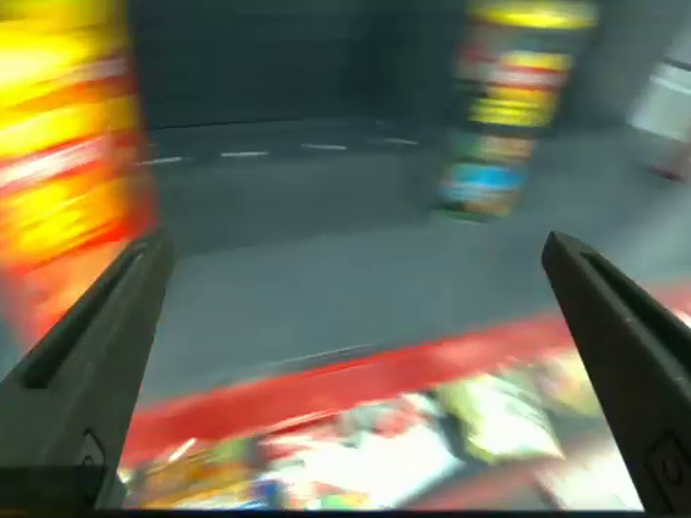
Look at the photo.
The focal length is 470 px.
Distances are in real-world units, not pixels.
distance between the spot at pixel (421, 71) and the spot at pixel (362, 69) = 7.5 centimetres.
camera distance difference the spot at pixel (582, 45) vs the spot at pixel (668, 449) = 54.5 centimetres.
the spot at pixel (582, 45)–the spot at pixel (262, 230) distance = 48.9 centimetres.
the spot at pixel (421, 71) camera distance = 55.9 centimetres.
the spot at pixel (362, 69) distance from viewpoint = 53.2 centimetres.
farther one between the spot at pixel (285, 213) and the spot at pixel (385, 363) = The spot at pixel (285, 213).
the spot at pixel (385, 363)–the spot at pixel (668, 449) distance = 28.1 centimetres.
